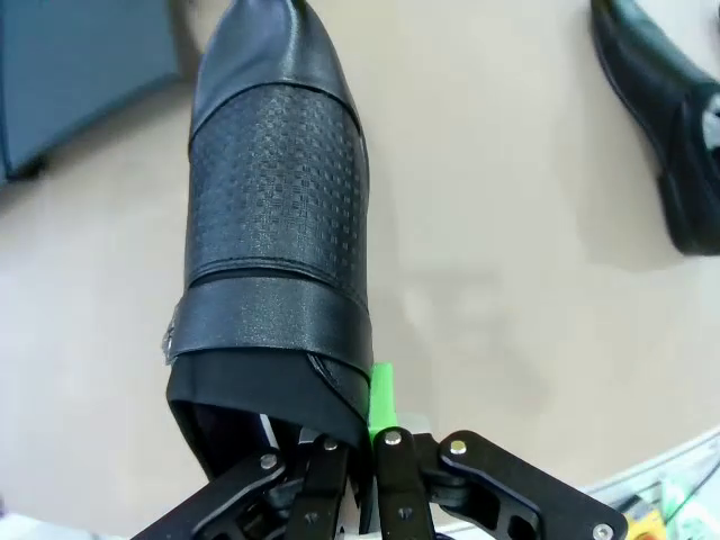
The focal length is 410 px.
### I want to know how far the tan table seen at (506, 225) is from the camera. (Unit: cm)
30.3 cm from the camera.

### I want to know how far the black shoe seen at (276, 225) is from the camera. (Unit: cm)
11.5 cm from the camera.

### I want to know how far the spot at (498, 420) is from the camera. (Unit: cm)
29.6 cm from the camera.

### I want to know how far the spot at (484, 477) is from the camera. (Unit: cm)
8.8 cm from the camera.

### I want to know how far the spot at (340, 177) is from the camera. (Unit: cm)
12.8 cm from the camera.

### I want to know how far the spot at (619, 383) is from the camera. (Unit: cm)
28.9 cm from the camera.

